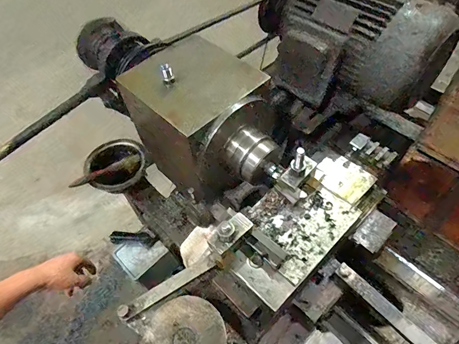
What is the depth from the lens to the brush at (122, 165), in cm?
71.2
